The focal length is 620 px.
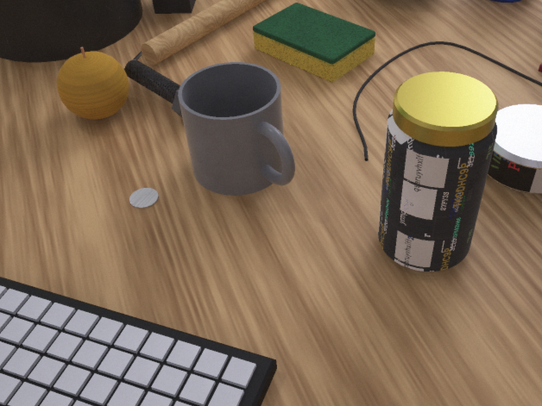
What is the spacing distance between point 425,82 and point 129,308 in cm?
25.5

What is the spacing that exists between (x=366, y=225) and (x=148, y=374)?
201 mm

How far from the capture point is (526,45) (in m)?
0.662

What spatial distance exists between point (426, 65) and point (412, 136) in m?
0.305

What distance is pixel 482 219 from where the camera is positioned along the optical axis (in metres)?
0.479

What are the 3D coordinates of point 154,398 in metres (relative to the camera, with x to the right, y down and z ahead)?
(-0.069, 0.116, 0.368)

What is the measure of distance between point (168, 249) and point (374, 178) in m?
0.182

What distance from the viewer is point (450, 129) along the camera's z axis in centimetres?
35.4

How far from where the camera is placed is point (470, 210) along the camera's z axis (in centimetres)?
40.4

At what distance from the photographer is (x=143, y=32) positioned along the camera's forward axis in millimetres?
732

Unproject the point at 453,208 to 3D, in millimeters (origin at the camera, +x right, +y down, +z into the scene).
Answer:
(118, 3, 394)

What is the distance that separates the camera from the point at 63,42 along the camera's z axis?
68.3 cm

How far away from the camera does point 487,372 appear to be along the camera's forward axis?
38.3cm

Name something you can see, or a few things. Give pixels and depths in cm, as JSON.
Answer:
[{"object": "can", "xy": [538, 149], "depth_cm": 48.2}, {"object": "mug", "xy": [240, 140], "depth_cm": 47.8}, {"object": "jar", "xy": [435, 168], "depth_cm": 37.1}]

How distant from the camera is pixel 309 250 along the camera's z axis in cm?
46.7
